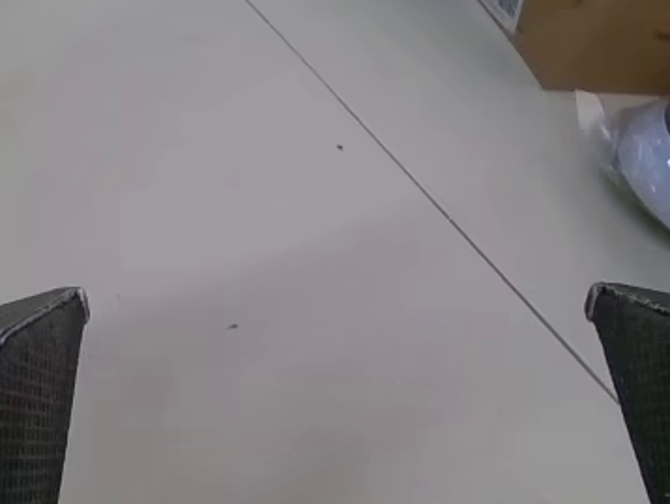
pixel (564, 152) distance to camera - 0.372 m
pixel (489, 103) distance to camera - 0.377 m
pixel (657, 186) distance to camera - 0.339 m
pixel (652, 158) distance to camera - 0.344 m
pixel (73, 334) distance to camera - 0.096 m
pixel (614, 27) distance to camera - 0.383 m
